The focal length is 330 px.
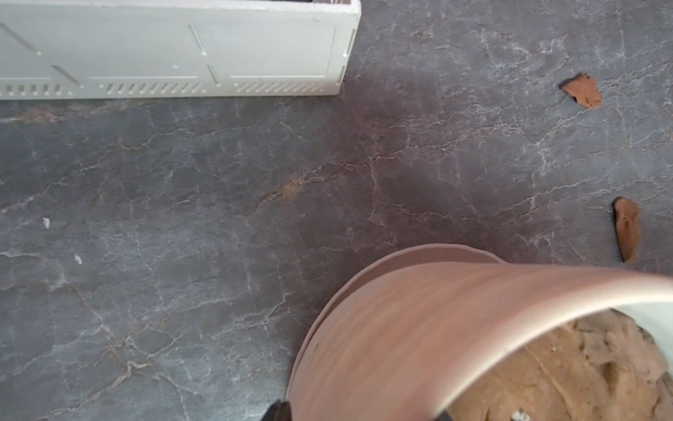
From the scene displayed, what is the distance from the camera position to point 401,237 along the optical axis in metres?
0.252

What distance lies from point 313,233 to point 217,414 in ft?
0.432

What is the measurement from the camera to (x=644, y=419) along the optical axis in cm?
12.9

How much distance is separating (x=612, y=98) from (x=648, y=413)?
26.4 centimetres

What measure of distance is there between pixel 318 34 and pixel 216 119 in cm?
10.1

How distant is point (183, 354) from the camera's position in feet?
0.739

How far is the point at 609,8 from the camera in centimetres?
29.7

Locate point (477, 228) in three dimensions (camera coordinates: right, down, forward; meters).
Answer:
(0.114, 0.014, 0.261)

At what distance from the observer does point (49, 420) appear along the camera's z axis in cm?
21.3

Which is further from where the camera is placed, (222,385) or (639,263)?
(639,263)

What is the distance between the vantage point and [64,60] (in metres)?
0.191

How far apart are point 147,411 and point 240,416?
0.194ft

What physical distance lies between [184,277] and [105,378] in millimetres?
76

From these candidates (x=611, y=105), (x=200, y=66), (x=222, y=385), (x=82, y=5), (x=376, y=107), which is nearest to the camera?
(x=82, y=5)

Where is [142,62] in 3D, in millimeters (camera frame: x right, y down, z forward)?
(-108, -77, 199)

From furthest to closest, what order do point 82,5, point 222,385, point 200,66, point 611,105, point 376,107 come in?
1. point 611,105
2. point 376,107
3. point 222,385
4. point 200,66
5. point 82,5

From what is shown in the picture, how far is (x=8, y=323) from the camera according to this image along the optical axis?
0.708 ft

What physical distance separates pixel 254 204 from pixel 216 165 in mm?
36

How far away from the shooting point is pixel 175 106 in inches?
9.50

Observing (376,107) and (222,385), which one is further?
(376,107)

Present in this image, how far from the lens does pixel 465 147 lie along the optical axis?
0.266 metres

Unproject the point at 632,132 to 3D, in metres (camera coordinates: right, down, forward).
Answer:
(0.268, -0.066, 0.289)

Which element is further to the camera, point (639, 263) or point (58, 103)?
point (639, 263)
